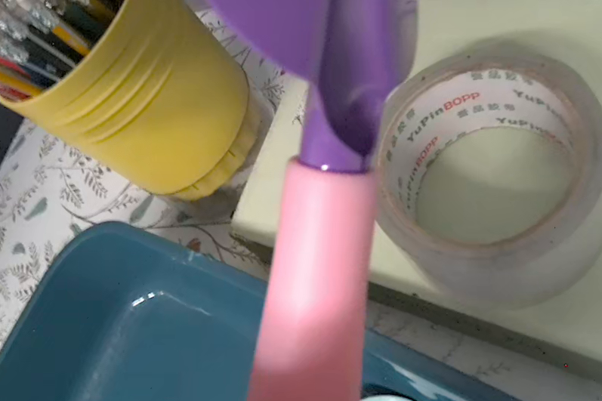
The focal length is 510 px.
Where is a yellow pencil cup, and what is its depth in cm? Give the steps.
Pixel: (152, 106)
Edges: (94, 158), (213, 38)
Size in pixels = √((213 - 94)² + (158 - 38)²) = 169 px
True size ≈ 9.8 cm
Distance = focal length · true size / size in pixels = 510 · 9.8 / 169 = 29.6 cm
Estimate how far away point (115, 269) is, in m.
0.34
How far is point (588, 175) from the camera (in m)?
0.18
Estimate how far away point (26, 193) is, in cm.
52.5
